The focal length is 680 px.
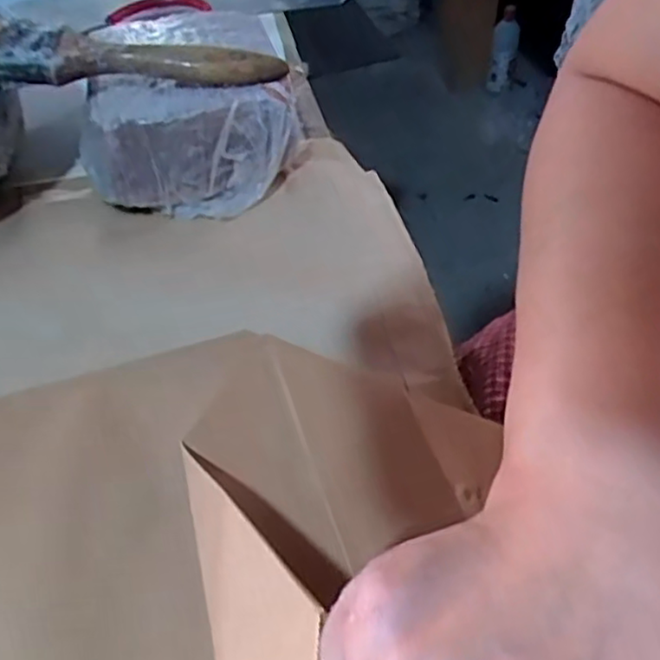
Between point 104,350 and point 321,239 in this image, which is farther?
point 321,239

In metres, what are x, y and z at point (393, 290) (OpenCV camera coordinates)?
(0.033, -0.020, 0.353)

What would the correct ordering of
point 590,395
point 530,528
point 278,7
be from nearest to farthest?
point 530,528
point 590,395
point 278,7

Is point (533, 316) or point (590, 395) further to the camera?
point (533, 316)

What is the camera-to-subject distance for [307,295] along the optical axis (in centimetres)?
35.1

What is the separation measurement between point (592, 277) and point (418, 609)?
0.416ft

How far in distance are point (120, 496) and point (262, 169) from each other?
212mm

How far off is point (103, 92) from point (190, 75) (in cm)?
5.5

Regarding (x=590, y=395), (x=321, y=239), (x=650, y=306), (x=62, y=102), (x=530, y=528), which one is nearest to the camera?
(x=530, y=528)

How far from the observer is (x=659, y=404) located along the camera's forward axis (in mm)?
187

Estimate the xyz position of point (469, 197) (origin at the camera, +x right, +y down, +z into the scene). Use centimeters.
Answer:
(30.3, -28.8, 148.4)

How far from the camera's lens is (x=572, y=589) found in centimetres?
15.7

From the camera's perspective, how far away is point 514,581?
0.159m

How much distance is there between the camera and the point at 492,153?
155.2 centimetres

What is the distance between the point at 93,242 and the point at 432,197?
1168 mm

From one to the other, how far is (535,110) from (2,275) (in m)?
1.507

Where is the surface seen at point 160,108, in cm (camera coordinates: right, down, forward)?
(-9.4, -12.3, 37.8)

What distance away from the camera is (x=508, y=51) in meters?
1.623

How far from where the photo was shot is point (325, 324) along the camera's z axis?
340 millimetres

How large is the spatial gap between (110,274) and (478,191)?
4.048 feet

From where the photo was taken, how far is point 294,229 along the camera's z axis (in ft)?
1.271

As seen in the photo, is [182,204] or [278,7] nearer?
[182,204]

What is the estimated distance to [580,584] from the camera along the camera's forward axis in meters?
0.158
